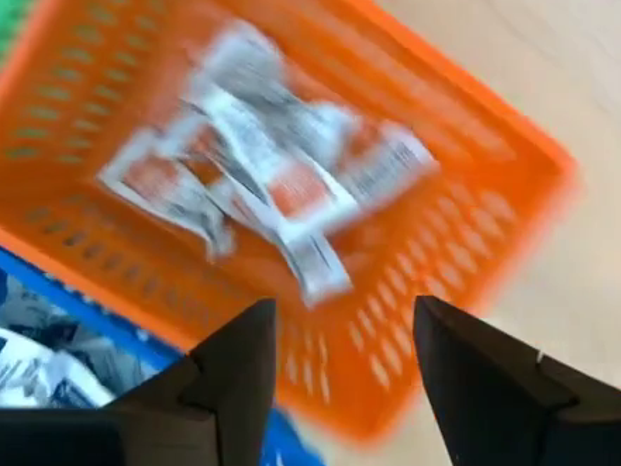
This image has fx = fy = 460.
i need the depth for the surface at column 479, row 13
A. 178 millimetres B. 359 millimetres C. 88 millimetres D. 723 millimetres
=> A
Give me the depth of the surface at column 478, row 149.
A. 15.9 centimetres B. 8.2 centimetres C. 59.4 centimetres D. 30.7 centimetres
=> A
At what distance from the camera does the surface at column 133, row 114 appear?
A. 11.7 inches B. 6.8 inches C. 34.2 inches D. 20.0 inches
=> B
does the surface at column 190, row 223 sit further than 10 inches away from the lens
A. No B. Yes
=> A
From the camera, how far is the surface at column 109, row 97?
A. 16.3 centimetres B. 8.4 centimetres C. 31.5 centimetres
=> A
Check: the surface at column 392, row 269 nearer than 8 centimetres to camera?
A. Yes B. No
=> B
